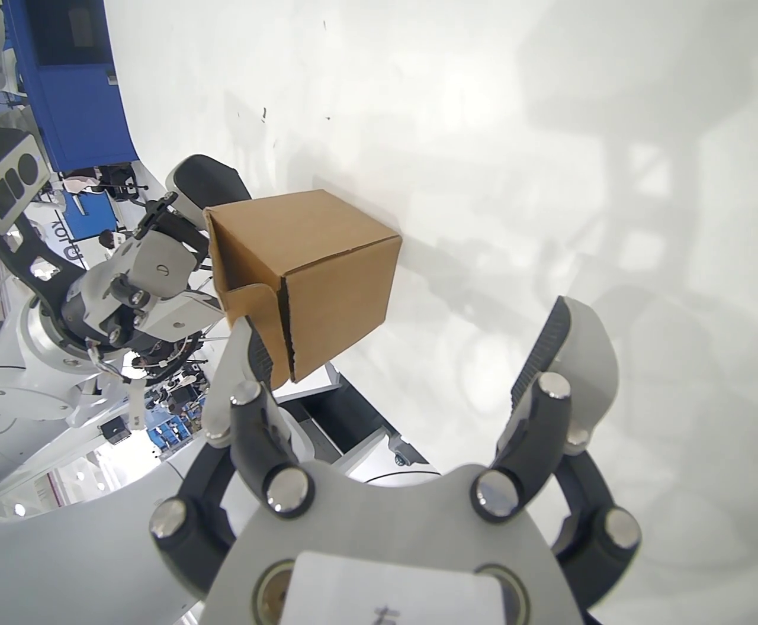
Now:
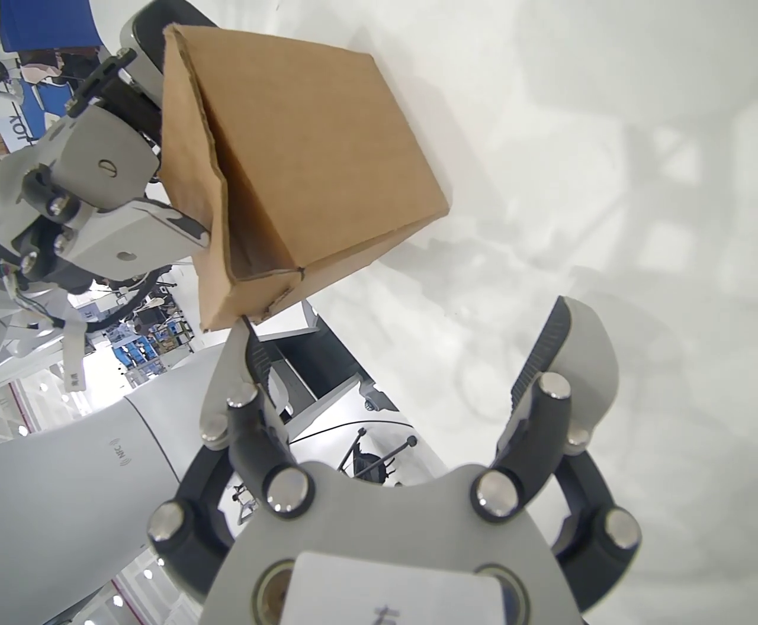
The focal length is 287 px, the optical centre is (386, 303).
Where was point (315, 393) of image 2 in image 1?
[342, 449]
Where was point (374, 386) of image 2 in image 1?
[401, 438]
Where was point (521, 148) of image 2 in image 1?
[429, 226]
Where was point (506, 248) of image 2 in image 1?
[439, 290]
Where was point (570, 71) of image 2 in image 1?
[442, 180]
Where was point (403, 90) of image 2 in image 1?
[355, 198]
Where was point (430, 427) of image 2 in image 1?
[430, 451]
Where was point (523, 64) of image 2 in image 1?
[416, 178]
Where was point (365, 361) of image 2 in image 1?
[368, 398]
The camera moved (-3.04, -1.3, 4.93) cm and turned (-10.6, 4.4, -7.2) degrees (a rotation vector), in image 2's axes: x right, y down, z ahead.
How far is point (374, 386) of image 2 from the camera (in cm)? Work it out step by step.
In image 1: (401, 438)
Lens distortion: small
With the camera's turn undone = (401, 438) rotated by (10.6, -4.4, 7.2) degrees = (366, 377)
Disparity in y = 377 - 386 = -9 px, too small to triangulate
Depth ≈ 94.8 cm
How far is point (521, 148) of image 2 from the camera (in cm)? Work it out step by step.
In image 1: (429, 226)
Lens distortion: small
With the camera's turn undone = (429, 226) rotated by (10.6, -4.4, 7.2) degrees = (422, 172)
Disparity in x = 422 - 521 = -99 px
Pixels from centre = 422 - 386 = 36 px
Depth = (focal length × move right - pixels from centre × move ahead) / disparity = (287 × (-3.04) - 36 × 4.93) / (-99) = (-872.48 - 177.48) / (-99) = -1049.96 / (-99) = 10.6 cm
